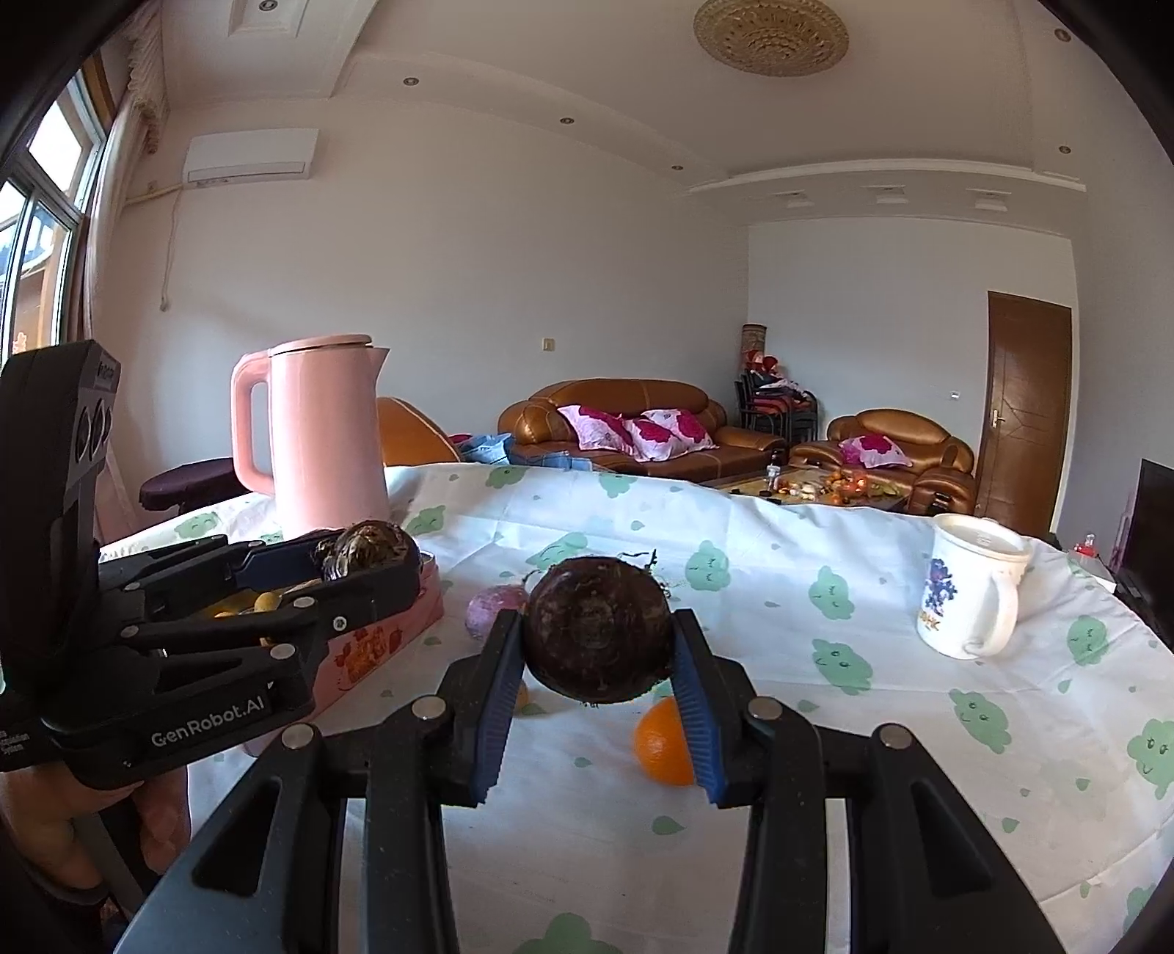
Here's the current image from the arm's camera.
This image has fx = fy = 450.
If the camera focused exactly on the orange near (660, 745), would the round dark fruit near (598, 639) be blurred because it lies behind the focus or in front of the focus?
in front of the focus
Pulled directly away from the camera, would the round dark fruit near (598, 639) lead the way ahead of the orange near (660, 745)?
no
